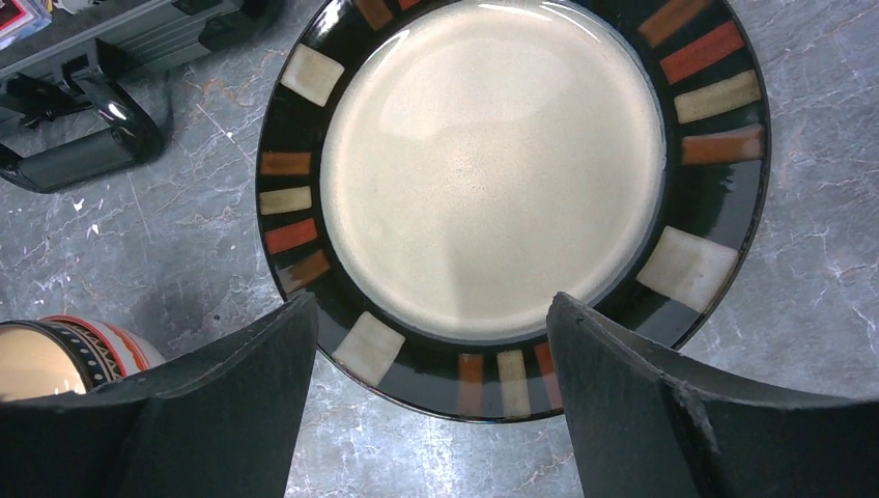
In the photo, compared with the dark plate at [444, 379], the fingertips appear higher.
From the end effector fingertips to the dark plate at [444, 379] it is 6.0 centimeters.
